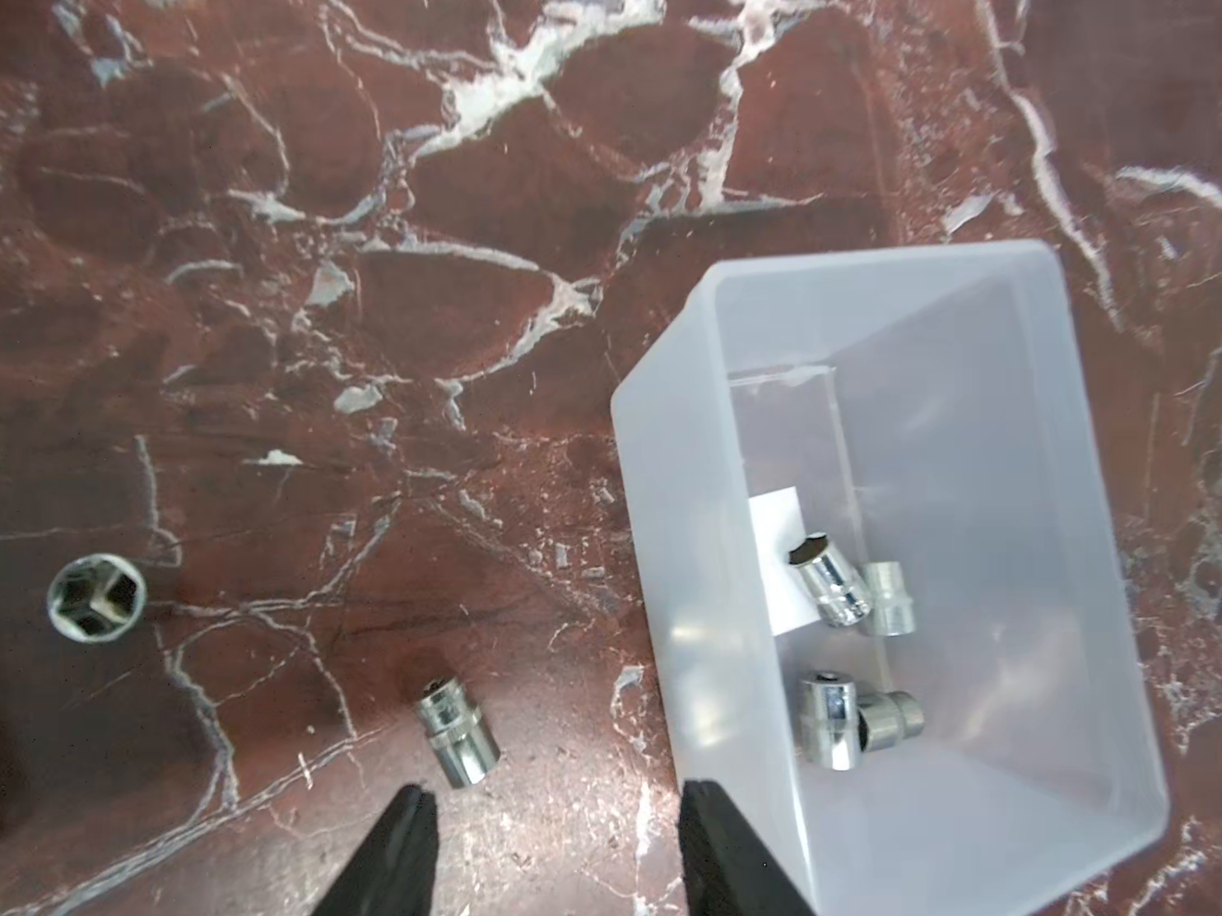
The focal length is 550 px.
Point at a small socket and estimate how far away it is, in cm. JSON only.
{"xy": [457, 741], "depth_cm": 16.0}
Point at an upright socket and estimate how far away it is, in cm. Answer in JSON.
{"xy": [97, 597], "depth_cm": 12.0}
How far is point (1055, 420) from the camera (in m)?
0.148
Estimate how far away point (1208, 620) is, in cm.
26.4
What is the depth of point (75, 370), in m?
0.141
